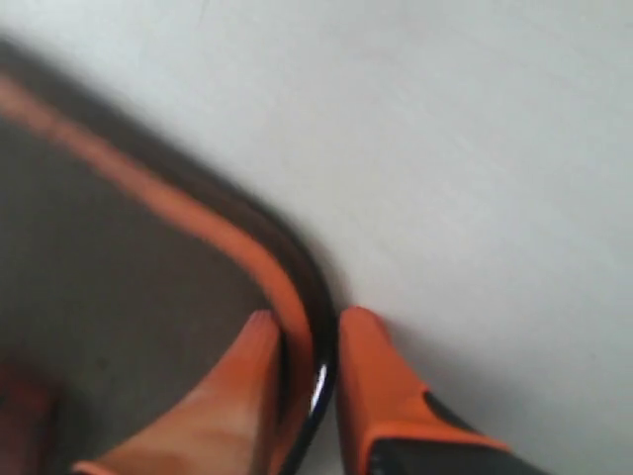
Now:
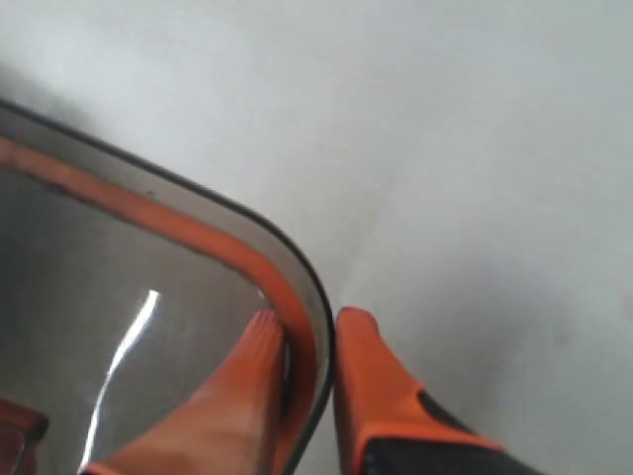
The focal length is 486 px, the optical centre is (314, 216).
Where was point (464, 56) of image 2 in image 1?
out of view
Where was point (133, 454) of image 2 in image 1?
on the gripper
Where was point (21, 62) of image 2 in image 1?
out of view
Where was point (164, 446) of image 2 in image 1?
on the gripper
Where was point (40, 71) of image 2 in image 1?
out of view
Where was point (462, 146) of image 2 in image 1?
[590, 81]
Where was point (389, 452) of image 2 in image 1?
on the gripper
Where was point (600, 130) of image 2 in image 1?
out of view
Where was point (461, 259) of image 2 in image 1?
[544, 271]
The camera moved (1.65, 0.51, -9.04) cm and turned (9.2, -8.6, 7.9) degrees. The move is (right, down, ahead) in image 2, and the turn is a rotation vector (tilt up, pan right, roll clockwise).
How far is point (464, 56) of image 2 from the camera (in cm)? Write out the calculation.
Match in image 1: out of view, so can't triangulate
Estimated depth ≈ 19.6 cm
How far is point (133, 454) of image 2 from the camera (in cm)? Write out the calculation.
Match in image 1: it moves with the camera, so can't triangulate
Estimated depth ≈ 6.2 cm
